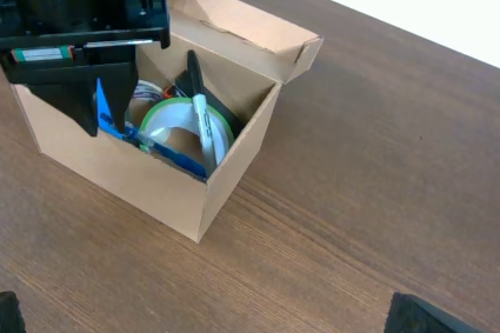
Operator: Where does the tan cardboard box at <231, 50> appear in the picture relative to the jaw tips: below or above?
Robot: In the picture, the tan cardboard box at <231, 50> is above the jaw tips.
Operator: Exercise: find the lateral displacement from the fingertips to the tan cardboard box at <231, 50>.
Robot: 2.0 cm right, roughly.
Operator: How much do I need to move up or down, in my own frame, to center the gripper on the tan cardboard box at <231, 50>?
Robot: Looks like 2.3 cm up.
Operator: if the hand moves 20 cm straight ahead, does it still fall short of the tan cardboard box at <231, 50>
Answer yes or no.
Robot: yes
